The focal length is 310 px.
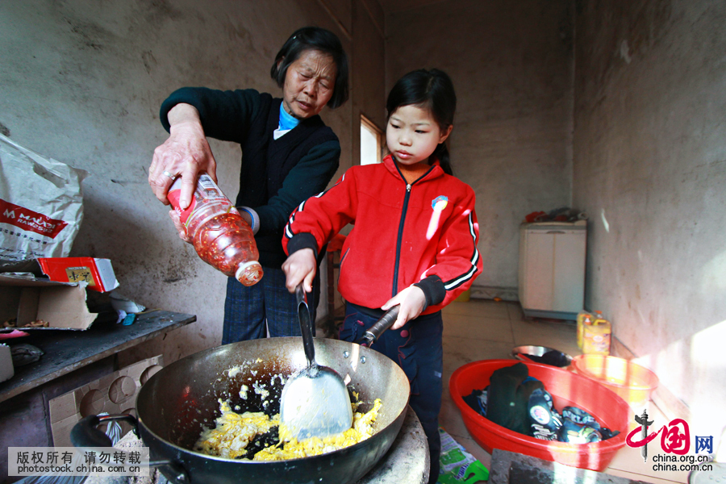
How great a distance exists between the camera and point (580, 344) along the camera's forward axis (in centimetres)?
263

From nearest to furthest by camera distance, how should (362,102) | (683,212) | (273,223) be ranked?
(273,223) → (683,212) → (362,102)

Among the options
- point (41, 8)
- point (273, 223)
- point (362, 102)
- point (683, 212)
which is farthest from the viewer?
point (362, 102)

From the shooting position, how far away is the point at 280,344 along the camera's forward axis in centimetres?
77

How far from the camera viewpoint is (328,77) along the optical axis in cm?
102

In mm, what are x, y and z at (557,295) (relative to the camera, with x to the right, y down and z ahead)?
(2012, 556, 3252)

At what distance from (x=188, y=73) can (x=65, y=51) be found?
0.58m

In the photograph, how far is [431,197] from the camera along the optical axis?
1057mm

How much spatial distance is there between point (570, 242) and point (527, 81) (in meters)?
2.36

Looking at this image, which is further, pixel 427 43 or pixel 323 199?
pixel 427 43

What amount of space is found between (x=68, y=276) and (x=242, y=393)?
0.64 metres

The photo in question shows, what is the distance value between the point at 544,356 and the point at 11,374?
8.77 feet

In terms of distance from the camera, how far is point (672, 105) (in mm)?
1687

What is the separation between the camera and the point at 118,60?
1.33m

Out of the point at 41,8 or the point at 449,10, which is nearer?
the point at 41,8

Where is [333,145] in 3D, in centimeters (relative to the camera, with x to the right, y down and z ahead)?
(-10, -33, 108)

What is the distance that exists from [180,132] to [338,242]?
38.0 inches

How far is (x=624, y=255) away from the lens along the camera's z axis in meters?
2.34

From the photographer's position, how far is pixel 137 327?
104 centimetres

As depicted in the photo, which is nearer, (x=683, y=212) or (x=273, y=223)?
(x=273, y=223)

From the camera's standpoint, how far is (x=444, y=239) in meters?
1.05

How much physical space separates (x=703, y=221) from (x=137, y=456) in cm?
221

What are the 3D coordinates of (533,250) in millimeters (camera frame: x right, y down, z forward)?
(1843, 92, 3389)
